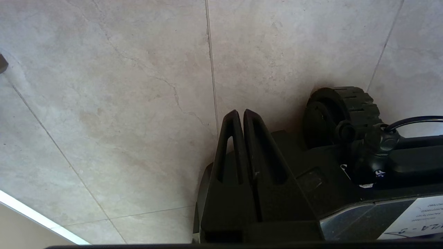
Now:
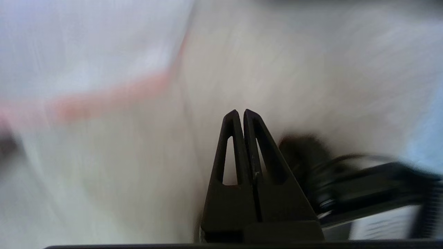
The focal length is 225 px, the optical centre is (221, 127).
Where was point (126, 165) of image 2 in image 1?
[129, 101]
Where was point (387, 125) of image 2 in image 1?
[441, 92]
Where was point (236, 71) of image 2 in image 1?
out of view
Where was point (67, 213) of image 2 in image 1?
[62, 146]
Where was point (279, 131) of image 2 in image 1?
[313, 83]
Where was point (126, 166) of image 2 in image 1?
[128, 101]
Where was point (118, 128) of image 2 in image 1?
[119, 53]
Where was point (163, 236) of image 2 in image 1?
[165, 181]
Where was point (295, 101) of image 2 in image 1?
[342, 46]
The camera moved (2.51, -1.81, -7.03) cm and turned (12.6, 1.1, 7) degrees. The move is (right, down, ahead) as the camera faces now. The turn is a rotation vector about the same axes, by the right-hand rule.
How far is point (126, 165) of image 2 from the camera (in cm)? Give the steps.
Same point in image 1: (129, 101)
Lens distortion: small
Corrected for the turn = (129, 101) rotated by (-12.6, -1.1, -7) degrees = (124, 162)
Disparity in y = 162 − 165 = -3 px, too small to triangulate
Estimated depth ≈ 44.4 cm
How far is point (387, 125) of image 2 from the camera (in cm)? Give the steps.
Same point in image 1: (441, 92)
Lens distortion: small
Corrected for the turn = (441, 92) rotated by (-12.6, -1.1, -7) degrees = (425, 117)
Disparity in x = 425 − 387 = 38 px
Pixels from centre = 425 − 221 = 204 px
Depth = (focal length × move right − pixels from centre × move ahead) / disparity = (225 × 2.51 − 204 × (-7.03)) / 38 = (564.75 − (-1434.12)) / 38 = 1998.87 / 38 = 52.6 cm
